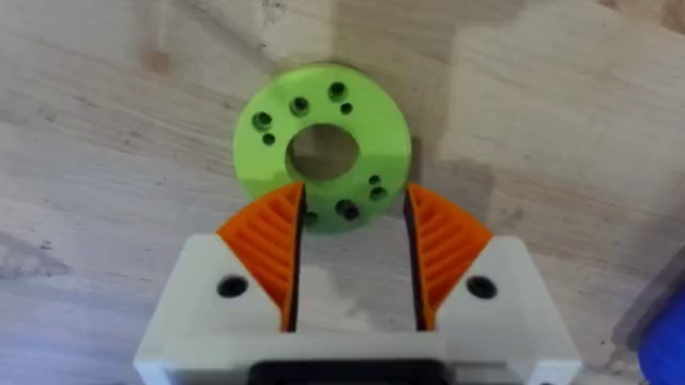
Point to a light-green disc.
<368, 118>

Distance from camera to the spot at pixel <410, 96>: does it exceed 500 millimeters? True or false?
False

